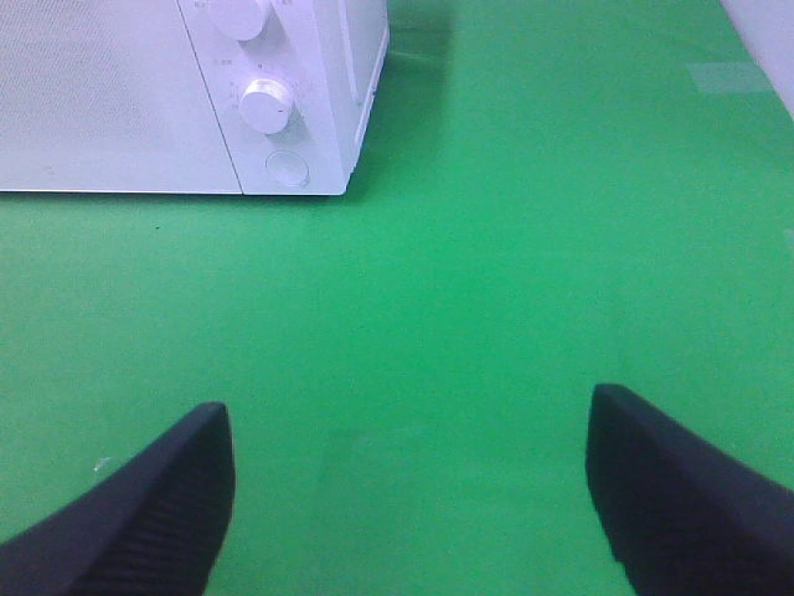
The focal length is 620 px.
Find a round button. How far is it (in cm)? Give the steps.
Pixel: (238, 21)
Edges: (212, 20), (266, 20)
Size in the image = 266 - 212 = 54 px
True size ≈ 3.6 cm
Distance from the camera = focal length * true size / size in the image = 620 * 3.6 / 54 = 41.3 cm
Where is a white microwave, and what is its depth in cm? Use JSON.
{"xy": [130, 96], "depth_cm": 47.7}
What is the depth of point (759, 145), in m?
0.576
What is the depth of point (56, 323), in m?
0.454
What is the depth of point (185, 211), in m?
0.537
